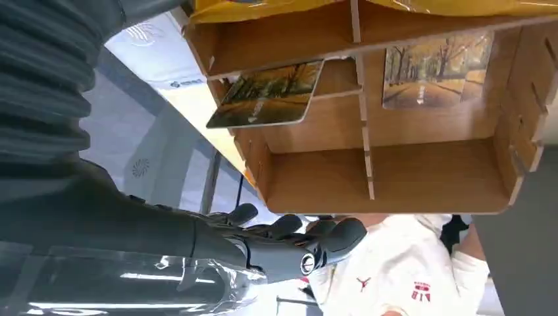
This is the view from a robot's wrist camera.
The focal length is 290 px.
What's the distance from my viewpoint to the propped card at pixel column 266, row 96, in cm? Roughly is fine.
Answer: 15 cm
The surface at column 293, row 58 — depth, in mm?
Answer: 159 mm
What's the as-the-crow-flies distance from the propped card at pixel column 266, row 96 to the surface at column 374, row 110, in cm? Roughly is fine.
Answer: 11 cm
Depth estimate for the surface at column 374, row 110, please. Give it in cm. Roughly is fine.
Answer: 23 cm
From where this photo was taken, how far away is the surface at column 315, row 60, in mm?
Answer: 157 mm
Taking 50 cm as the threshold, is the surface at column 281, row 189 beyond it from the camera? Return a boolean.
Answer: false
